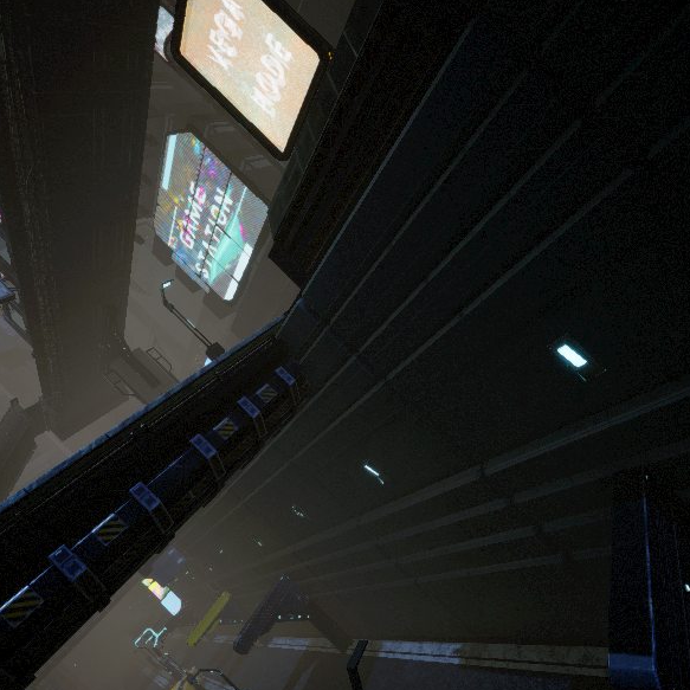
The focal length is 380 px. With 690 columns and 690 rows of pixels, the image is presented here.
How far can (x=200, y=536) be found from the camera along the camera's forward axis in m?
24.7

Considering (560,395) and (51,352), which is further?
(51,352)

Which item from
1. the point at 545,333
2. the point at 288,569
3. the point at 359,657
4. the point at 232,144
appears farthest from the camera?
the point at 232,144

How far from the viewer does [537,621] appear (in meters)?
10.7

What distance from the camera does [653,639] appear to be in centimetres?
440

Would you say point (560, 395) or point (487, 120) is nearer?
point (487, 120)

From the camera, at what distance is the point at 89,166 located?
15951 millimetres

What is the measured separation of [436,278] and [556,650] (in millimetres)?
11423

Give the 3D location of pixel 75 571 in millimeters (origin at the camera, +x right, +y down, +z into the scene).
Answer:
(-4142, 3483, 5868)

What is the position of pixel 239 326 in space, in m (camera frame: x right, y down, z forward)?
(-7.93, -1.41, 29.03)

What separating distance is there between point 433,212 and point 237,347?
5148mm

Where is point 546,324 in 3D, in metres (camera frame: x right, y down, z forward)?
(3.52, -0.35, 6.51)

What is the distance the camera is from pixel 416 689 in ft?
43.9

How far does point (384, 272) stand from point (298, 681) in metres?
23.6

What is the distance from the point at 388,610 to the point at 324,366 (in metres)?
12.3

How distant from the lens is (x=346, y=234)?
7521mm

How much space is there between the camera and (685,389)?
18.7ft

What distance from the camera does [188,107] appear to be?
73.0 feet

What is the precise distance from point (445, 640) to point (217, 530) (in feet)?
44.5

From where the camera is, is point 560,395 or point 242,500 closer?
point 560,395

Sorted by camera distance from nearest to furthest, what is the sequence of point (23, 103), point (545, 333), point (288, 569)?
point (545, 333) → point (23, 103) → point (288, 569)

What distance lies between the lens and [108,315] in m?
23.5

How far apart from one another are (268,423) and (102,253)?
16716mm
